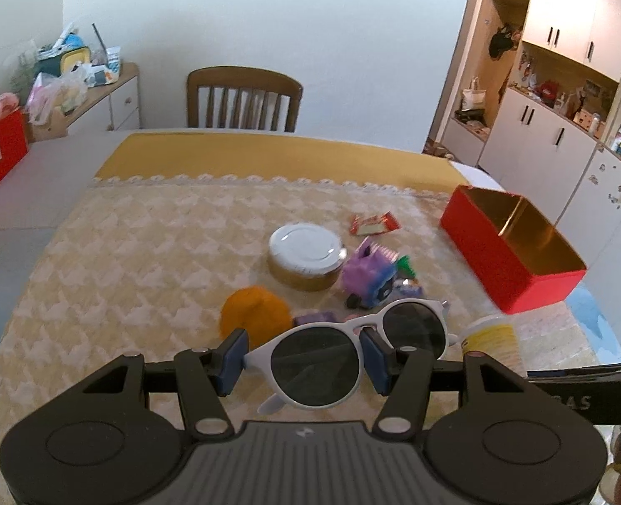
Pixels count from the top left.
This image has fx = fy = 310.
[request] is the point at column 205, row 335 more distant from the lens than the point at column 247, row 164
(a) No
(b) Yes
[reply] (a) No
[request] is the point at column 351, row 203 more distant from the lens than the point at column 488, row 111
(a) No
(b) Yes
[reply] (a) No
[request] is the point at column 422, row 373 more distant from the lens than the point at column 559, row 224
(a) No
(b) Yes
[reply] (a) No
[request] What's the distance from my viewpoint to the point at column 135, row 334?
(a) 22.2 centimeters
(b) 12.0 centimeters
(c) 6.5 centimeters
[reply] (a) 22.2 centimeters
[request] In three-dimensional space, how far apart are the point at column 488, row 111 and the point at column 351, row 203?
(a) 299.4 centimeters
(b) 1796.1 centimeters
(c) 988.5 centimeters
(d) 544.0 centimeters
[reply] (a) 299.4 centimeters
